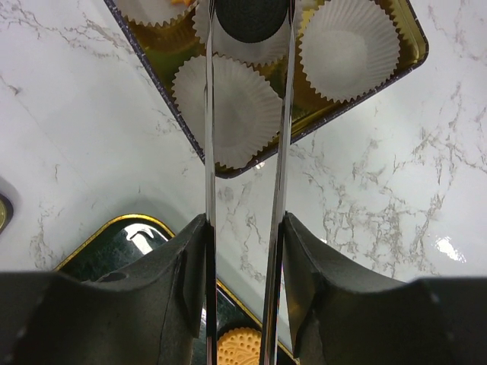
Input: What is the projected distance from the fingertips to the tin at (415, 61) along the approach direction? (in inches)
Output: 4.5 in
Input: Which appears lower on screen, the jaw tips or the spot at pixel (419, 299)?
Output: The spot at pixel (419, 299)
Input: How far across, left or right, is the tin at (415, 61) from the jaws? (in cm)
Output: Right by 11.7 cm
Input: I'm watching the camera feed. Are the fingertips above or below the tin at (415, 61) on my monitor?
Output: Below
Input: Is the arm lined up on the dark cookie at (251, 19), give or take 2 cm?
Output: Nope
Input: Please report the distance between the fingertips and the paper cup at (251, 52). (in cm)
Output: 11.9 cm
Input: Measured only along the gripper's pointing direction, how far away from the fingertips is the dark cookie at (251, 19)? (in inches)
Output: 4.5 in
